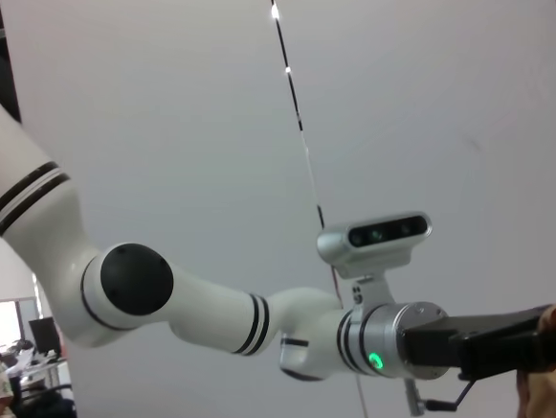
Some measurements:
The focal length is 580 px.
How far back from the lens is point column 422, row 20?
I'd estimate 867 millimetres.
What's the camera's distance to point column 314, row 375?
Looks like 533 millimetres.
Depth estimate for point column 24, row 275, please.
Its depth is about 5849 millimetres.
I'd like the distance from the camera to point column 529, row 230.
Approximately 829 millimetres.
Distance of point column 47, row 66 from the lens?
I'd estimate 878 millimetres.
How far away does point column 5, row 16 sit from the point where this was shot?
It's about 890 millimetres away.
What's the camera depth reading for point column 425, row 161?
Roughly 847 millimetres from the viewpoint.
